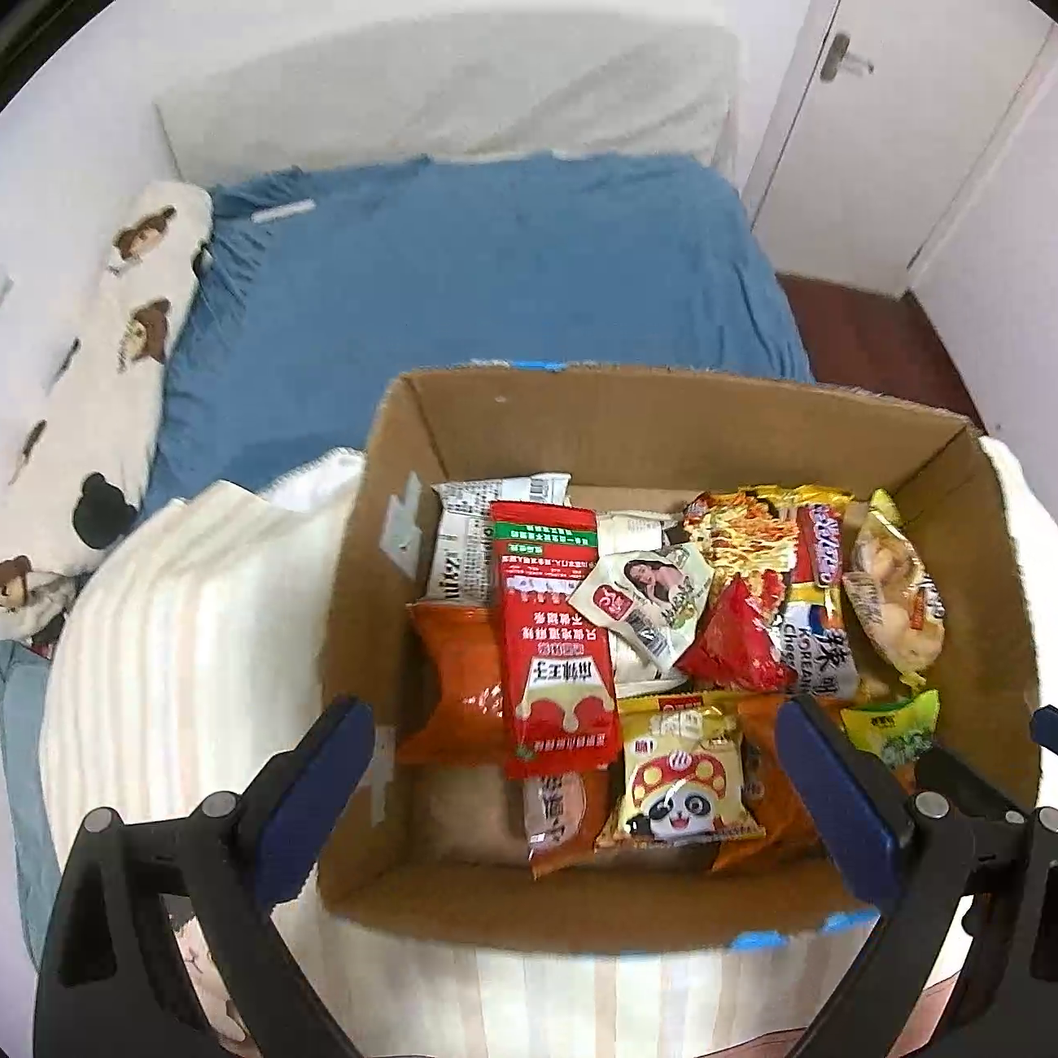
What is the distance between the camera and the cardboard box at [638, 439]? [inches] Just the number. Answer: 10
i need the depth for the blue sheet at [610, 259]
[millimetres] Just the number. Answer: 813
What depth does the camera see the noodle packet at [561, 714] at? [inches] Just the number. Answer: 8
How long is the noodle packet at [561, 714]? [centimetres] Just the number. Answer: 13
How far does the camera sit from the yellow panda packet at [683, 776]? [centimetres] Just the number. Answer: 22
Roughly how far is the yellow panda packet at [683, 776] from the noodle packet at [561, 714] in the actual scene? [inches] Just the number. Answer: 3
